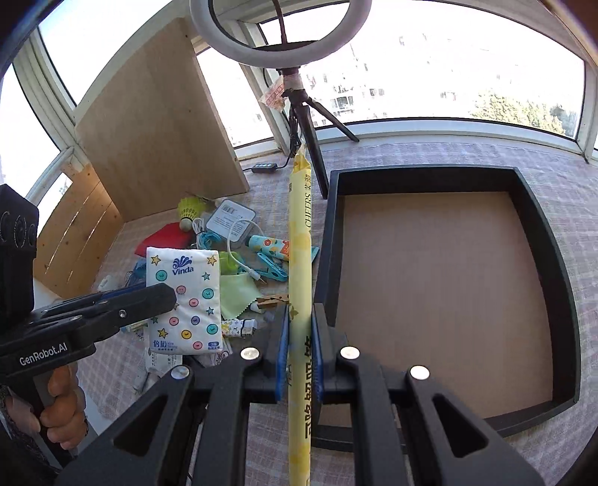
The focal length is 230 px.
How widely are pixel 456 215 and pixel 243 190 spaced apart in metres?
0.398

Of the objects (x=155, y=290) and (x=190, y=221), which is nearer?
(x=155, y=290)

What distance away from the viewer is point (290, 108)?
0.338 metres

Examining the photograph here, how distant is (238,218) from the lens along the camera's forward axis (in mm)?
370

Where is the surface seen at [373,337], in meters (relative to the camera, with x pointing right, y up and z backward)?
(0.080, -0.097, -0.230)

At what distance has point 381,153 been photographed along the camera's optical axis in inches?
15.85

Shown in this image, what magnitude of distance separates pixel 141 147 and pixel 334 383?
1.983 ft

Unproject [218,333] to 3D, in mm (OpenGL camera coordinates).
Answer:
(-56, -58, -143)

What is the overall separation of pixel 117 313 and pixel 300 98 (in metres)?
0.364

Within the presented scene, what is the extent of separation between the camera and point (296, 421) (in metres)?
0.094

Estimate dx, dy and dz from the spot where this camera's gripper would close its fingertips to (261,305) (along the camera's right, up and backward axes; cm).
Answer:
(-4.9, -3.4, -14.9)

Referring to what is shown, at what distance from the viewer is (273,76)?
36.1 cm

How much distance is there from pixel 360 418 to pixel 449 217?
0.315m

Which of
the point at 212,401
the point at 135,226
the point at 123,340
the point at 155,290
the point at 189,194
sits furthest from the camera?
the point at 135,226

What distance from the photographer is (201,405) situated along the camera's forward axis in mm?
61

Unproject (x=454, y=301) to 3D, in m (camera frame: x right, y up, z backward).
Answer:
(0.177, -0.061, -0.216)

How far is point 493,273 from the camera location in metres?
0.210

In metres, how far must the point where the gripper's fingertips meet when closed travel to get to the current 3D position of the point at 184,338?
0.083

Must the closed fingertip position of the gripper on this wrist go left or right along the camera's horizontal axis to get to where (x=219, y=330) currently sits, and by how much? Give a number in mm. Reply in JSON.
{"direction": "left", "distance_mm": 56}

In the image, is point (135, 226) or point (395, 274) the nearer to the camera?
point (395, 274)

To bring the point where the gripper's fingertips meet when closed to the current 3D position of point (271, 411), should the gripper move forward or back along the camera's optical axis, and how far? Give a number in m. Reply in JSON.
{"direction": "forward", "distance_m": 0.084}

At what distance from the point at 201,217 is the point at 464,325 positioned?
453 millimetres

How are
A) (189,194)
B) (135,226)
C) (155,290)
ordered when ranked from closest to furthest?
1. (155,290)
2. (189,194)
3. (135,226)

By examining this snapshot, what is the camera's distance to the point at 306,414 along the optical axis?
9.5cm

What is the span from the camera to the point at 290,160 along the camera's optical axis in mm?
481

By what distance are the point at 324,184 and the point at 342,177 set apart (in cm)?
4.0

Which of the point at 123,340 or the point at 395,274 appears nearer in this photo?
the point at 395,274
